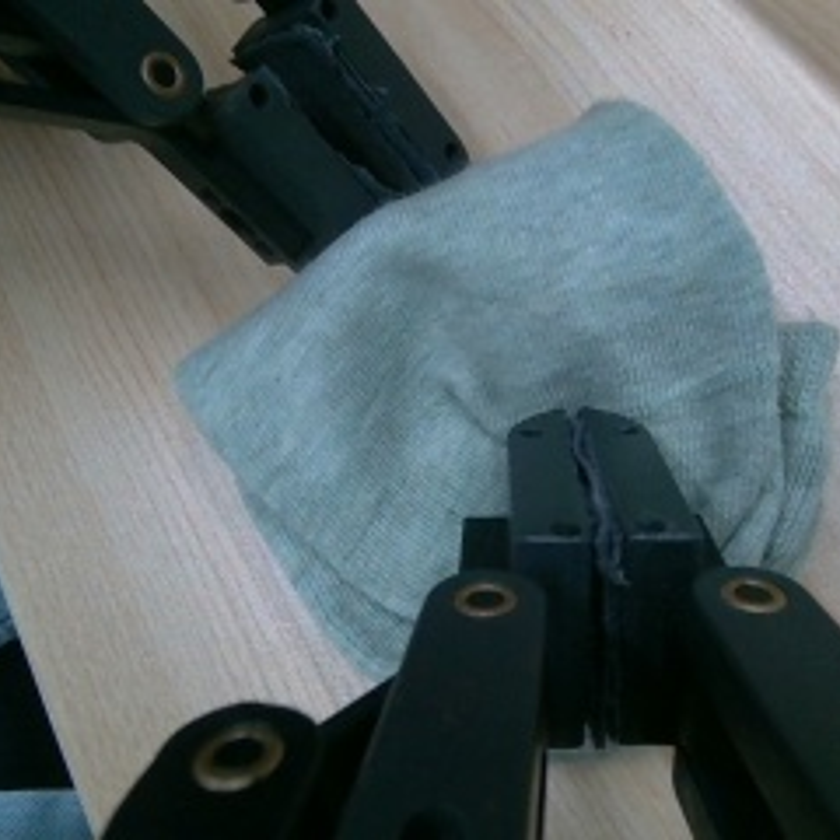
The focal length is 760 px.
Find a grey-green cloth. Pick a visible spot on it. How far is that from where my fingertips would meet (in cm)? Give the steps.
Where the fingertips would meet: pixel (566, 463), depth ≈ 11.2 cm
Grey-green cloth: pixel (547, 288), depth ≈ 8.9 cm
Ahead = object depth − fingertip depth = 8.9 − 11.2 = -2.3 cm
Right of the fingertips ≈ -0.4 cm
Down from the fingertips ≈ -2.2 cm
Distance = √(ahead² + right² + down²) = √((-2.3)² + (-0.4)² + (-2.2)²) = 3.2 cm
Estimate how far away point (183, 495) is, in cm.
13.4
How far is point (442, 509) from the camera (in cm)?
9.3
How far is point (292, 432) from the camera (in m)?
0.09
